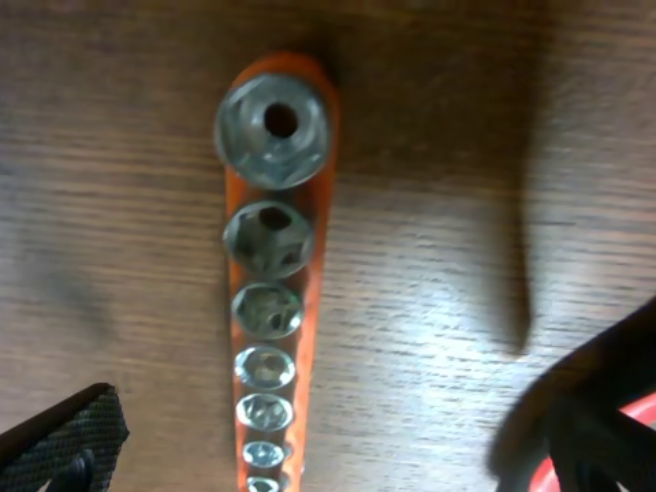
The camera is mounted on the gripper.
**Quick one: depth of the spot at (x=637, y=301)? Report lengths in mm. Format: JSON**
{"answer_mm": 97}

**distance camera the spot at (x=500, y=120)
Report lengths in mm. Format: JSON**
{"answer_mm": 79}

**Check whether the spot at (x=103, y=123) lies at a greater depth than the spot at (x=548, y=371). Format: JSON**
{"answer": false}

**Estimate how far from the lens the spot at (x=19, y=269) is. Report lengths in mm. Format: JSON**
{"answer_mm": 99}

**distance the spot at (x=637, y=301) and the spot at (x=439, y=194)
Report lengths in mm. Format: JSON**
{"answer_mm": 53}

